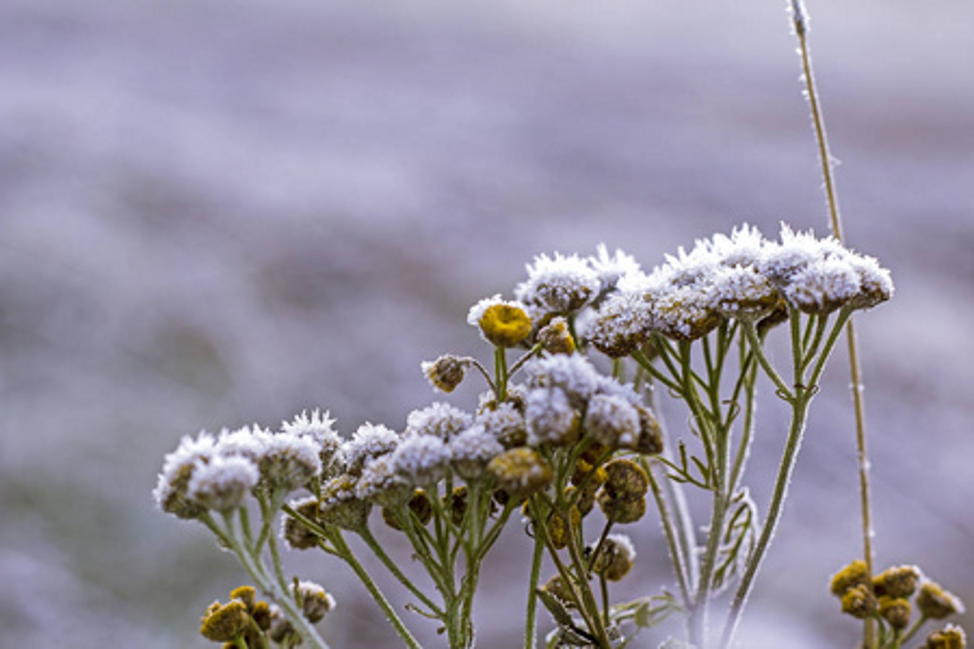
<question>How long would the flower cluster seen at (736, 286) be if I held it up to a ruler?
Options: 1.7 inches | 4.7 inches | 2.9 inches</question>
<answer>1.7 inches</answer>
<question>So how far away from us is the flower cluster seen at (736, 286) in this picture?
Options: 3.9 inches | 1.8 inches | 8.4 inches</question>
<answer>8.4 inches</answer>
<question>What's the distance to the dried seed head seen at (438, 420) from the camera position?
Options: 8.3 inches | 4.4 inches</question>
<answer>8.3 inches</answer>
<question>Estimate the distance between the camera and the tansy flower head seen at (501, 321).
Options: 8.7 inches | 4.3 inches</question>
<answer>8.7 inches</answer>
